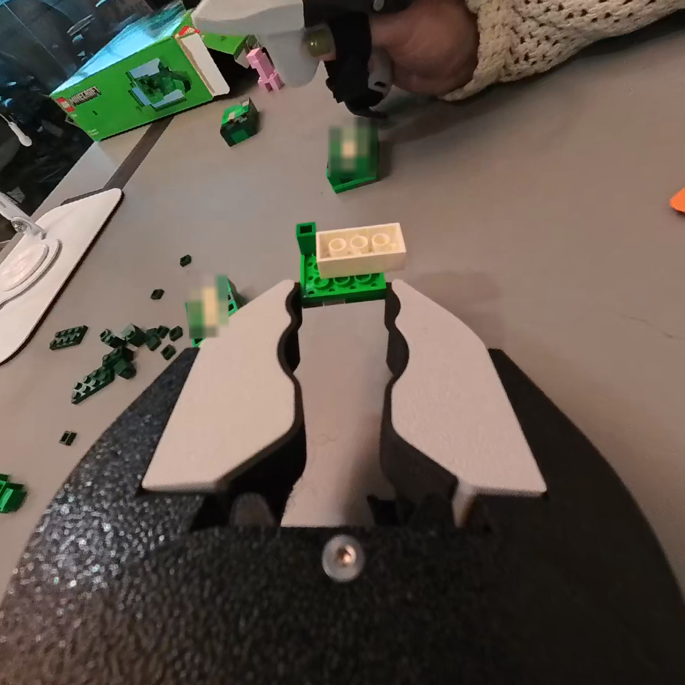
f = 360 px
Could you figure out which of the spot at (x=87, y=139) and the spot at (x=232, y=124) is farther away?
the spot at (x=87, y=139)
How far off is the spot at (x=402, y=409) from whoever took this picture?
about 0.079 m
Taking 0.17 m as the threshold, is the spot at (x=75, y=364) beyond it from the camera? True or false?
true
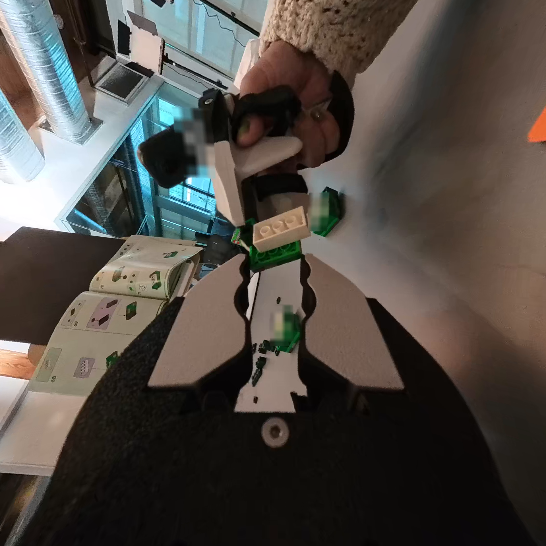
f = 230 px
Could you figure out which of the spot at (x=222, y=302) and the spot at (x=95, y=90) is farther away?
the spot at (x=95, y=90)
How far off is the spot at (x=81, y=418) from whoever took this picture?
about 0.055 m
Taking 4 m as the threshold, is the spot at (x=48, y=51) beyond it from the camera? True or false?
false
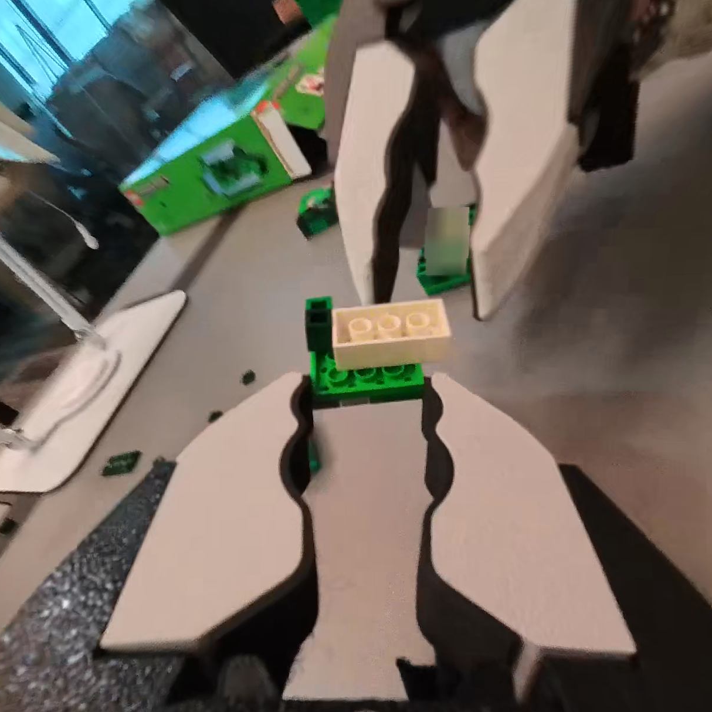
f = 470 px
Could you figure out which of the spot at (x=277, y=194) and the spot at (x=596, y=43) is farther away?
the spot at (x=277, y=194)
How far off is the spot at (x=305, y=67) from whoever took this picture?
about 0.538 m
Taking 0.3 m as the threshold, is the spot at (x=355, y=439) beyond it from the camera? True or false?
false
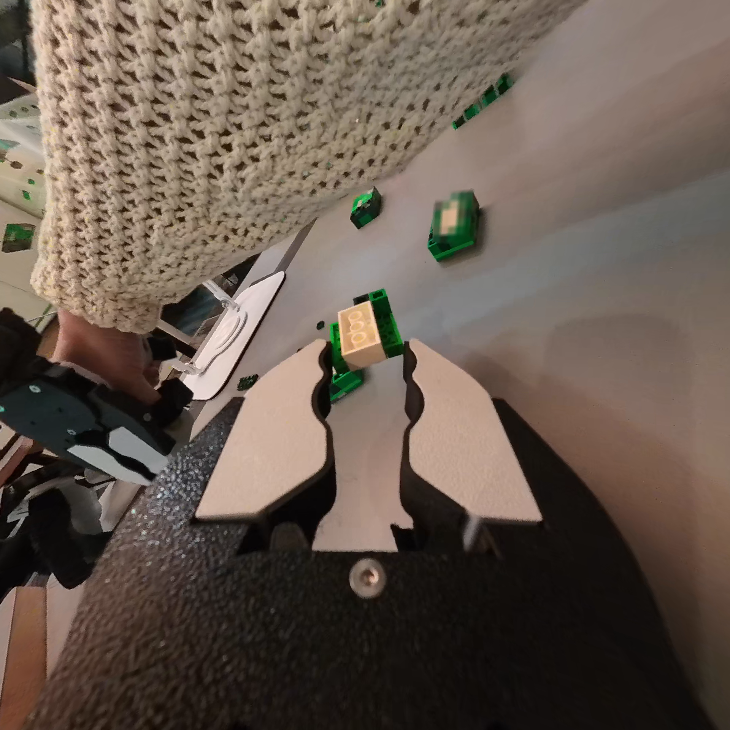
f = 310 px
Could you figure out which of the spot at (x=276, y=139) and the spot at (x=306, y=254) is farther away?
the spot at (x=306, y=254)
How far off is the spot at (x=257, y=239) from whoever took this picture?
about 0.181 m
Taking 0.2 m as the threshold, is the spot at (x=432, y=75) beyond it from the camera? True or false?
false
